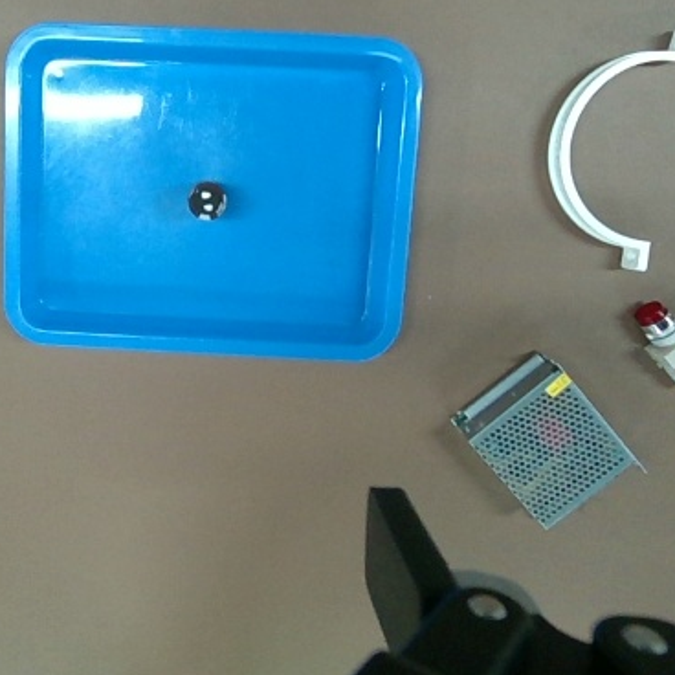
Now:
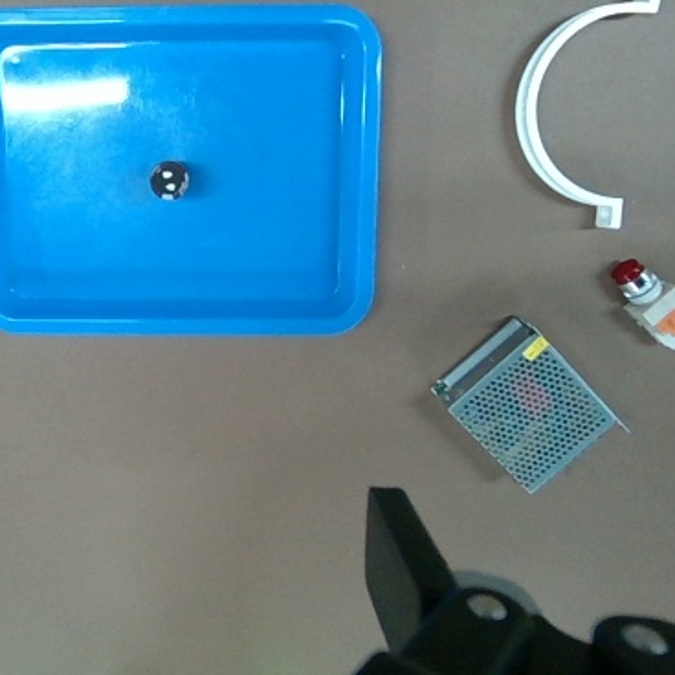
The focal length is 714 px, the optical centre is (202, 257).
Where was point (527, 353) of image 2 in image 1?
[549, 389]
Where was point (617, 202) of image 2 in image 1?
[644, 245]
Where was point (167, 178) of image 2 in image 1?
[206, 199]
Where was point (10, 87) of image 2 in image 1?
[52, 100]
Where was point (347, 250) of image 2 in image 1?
[377, 278]
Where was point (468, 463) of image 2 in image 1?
[484, 495]
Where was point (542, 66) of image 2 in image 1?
[577, 108]
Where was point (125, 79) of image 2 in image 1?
[166, 98]
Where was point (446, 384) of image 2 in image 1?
[466, 416]
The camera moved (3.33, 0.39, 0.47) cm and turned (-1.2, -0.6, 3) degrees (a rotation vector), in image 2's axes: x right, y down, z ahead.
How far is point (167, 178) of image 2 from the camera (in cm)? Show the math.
In image 1: (206, 199)
Lens distortion: small
With the camera's turn undone = (206, 199) rotated by (1.2, 0.6, -3) degrees = (210, 184)
Disparity in x = 210 − 167 = 43 px
Pixels from centre = 210 − 202 = 8 px
Depth = (focal length × move right − pixels from centre × move ahead) ÷ disparity = (714 × 3.33 − 8 × 0.47) ÷ 43 = (2377.62 − 3.76) ÷ 43 = 2373.86 ÷ 43 = 55.2 cm
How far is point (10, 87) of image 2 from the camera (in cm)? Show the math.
In image 1: (52, 100)
Lens distortion: small
With the camera's turn undone = (52, 100) rotated by (1.2, 0.6, -3) degrees = (51, 93)
Disparity in x = 51 − 10 = 41 px
Pixels from centre = 51 − 202 = -151 px
Depth = (focal length × move right − pixels from centre × move ahead) ÷ disparity = (714 × 3.33 − (-151) × 0.47) ÷ 41 = (2377.62 − (-70.97)) ÷ 41 = 2448.59 ÷ 41 = 59.7 cm
